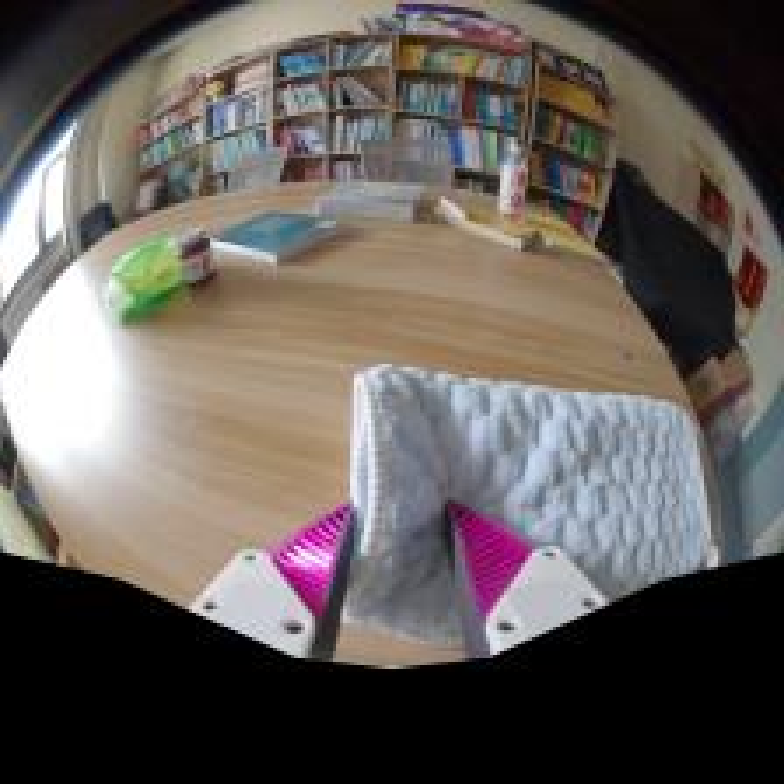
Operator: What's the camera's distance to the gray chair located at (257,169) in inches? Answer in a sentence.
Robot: That's 59.2 inches.
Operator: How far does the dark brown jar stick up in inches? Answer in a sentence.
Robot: It stands 3.5 inches high.
